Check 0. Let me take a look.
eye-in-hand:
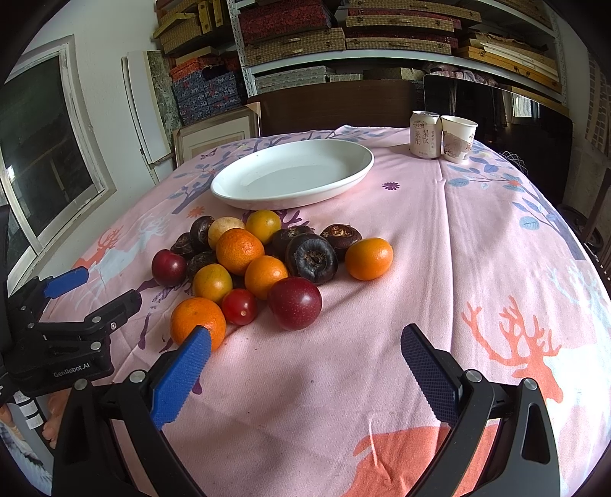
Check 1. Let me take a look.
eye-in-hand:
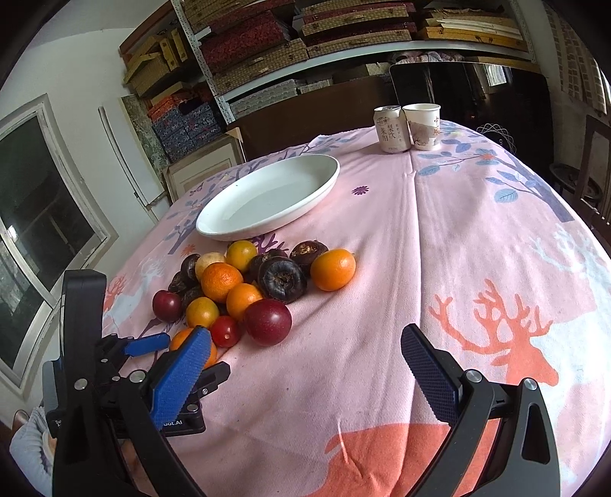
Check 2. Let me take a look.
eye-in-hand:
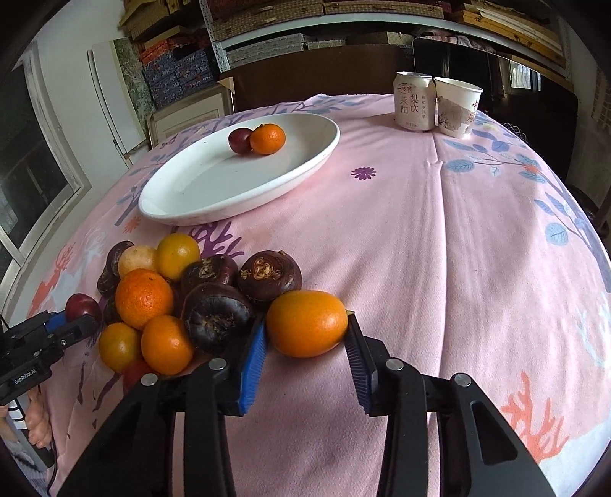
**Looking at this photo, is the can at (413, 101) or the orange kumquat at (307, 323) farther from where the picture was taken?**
the can

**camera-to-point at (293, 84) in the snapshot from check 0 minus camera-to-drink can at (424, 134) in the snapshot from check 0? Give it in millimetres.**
about 661 millimeters

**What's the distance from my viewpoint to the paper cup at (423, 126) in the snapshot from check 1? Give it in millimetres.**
about 333 millimeters

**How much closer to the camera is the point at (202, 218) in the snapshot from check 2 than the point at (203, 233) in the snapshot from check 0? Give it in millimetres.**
66 millimeters

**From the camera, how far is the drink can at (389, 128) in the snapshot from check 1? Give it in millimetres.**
about 367 millimeters

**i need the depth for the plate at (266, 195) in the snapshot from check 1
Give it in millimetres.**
about 423 millimeters

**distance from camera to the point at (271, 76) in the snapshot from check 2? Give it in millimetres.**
about 858 millimeters

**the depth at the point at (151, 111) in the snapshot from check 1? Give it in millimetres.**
about 1151 millimeters

